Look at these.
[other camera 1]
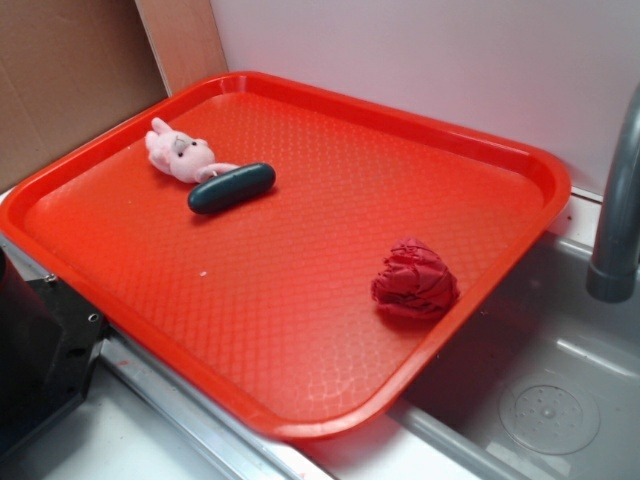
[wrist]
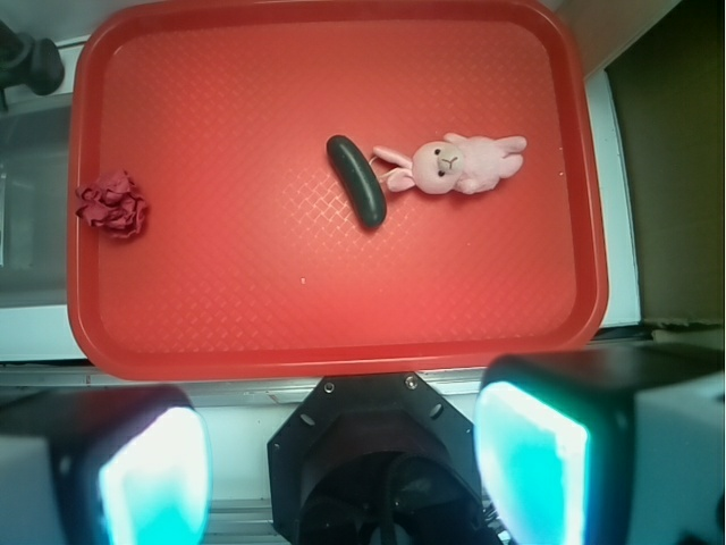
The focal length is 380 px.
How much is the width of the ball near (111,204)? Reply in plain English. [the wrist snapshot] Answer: 4.6 cm wide.
